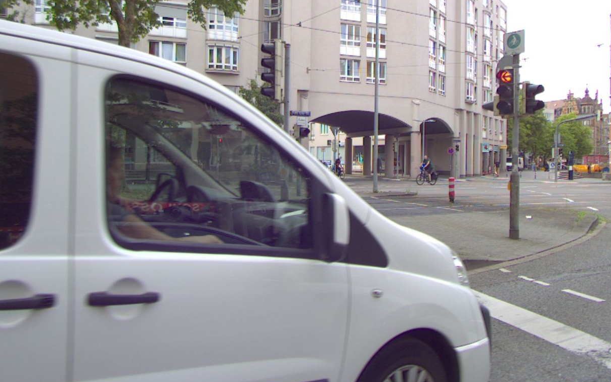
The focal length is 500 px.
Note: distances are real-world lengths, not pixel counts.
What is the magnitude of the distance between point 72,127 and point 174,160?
189cm

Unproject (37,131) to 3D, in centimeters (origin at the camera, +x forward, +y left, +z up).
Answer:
(151, 84, 18)

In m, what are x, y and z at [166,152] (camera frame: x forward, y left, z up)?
(3.28, 0.94, 0.25)

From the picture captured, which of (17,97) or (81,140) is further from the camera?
(81,140)

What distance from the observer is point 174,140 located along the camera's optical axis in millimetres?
3322

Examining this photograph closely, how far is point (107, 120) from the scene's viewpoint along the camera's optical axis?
5.23 ft

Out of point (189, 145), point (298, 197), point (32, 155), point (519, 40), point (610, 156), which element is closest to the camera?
point (32, 155)

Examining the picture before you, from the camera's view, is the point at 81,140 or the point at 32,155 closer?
the point at 32,155

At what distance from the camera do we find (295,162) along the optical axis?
2053 millimetres

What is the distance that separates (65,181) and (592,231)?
10.7 meters

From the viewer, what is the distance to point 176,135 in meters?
3.22

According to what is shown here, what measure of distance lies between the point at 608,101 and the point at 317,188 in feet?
208

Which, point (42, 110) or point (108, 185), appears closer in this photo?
point (42, 110)

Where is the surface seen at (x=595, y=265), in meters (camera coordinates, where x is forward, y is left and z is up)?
(7.01, -3.92, -0.96)

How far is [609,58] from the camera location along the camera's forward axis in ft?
180

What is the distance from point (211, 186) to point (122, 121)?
74.4 inches

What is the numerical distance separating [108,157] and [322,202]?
30.8 inches

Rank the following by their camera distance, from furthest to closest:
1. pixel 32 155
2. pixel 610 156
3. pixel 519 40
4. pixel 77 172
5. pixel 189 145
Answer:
pixel 610 156 > pixel 519 40 > pixel 189 145 > pixel 77 172 > pixel 32 155

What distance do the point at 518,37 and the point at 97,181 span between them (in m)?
9.36

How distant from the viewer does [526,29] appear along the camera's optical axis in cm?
913

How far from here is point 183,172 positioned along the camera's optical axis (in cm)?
347

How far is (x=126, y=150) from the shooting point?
1.58 m

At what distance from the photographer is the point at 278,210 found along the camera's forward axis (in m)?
2.59
